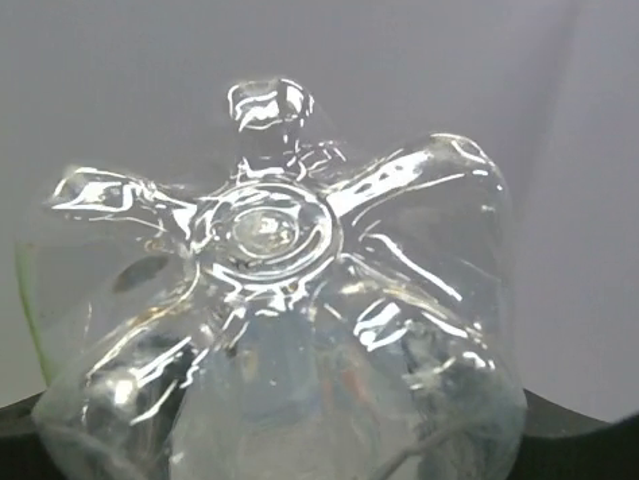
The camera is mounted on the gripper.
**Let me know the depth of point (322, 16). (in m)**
0.557

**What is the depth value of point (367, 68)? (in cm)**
58.7

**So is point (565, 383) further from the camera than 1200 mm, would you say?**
no

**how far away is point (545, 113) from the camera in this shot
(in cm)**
64.6

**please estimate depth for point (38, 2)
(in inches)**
19.5

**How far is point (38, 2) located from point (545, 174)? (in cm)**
58.6

